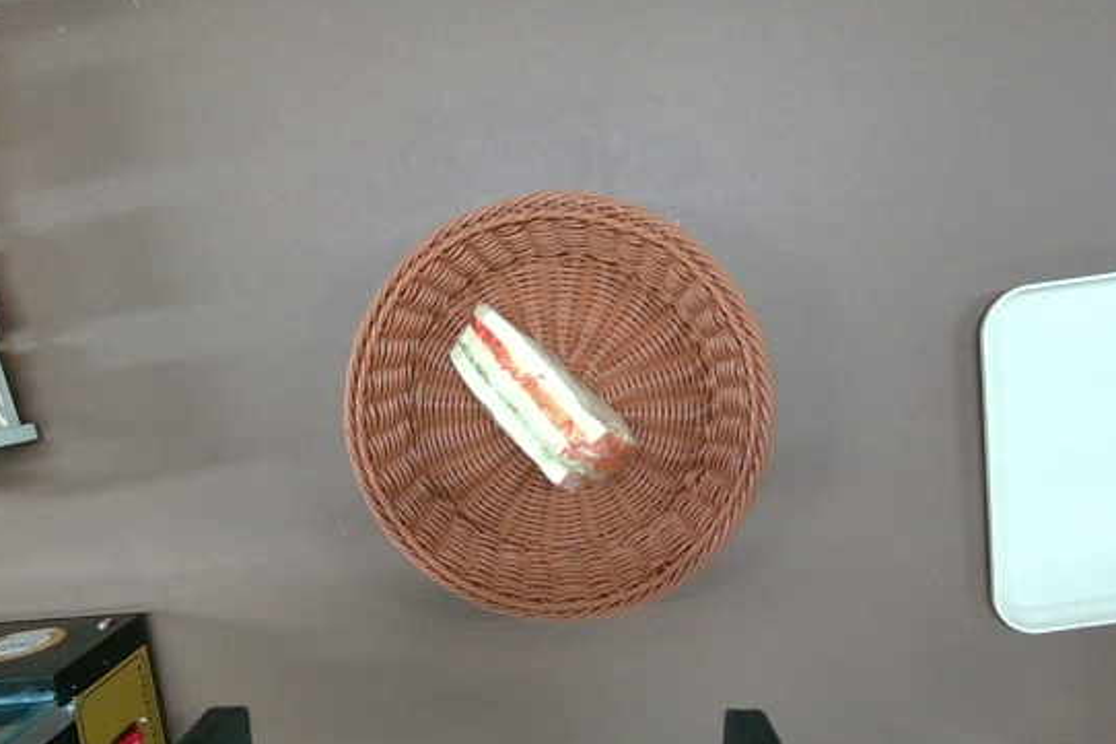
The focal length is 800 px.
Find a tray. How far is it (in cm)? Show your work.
Location: (1094, 361)
Opposite edges: (1092, 277), (1106, 623)
Size in the image = sqrt((1106 - 1092)**2 + (623 - 277)**2) = 346 px
Actual size ~ 26.6 cm
Depth = focal length * actual size / size in the image = 800 * 26.6 / 346 = 61.5 cm
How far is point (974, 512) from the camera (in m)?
0.607
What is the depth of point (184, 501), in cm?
62.2
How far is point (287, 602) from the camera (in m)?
0.635
